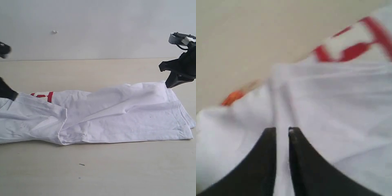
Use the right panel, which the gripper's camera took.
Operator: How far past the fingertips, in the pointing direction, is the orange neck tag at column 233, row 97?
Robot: 5.5 inches
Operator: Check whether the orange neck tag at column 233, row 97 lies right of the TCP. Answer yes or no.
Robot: no
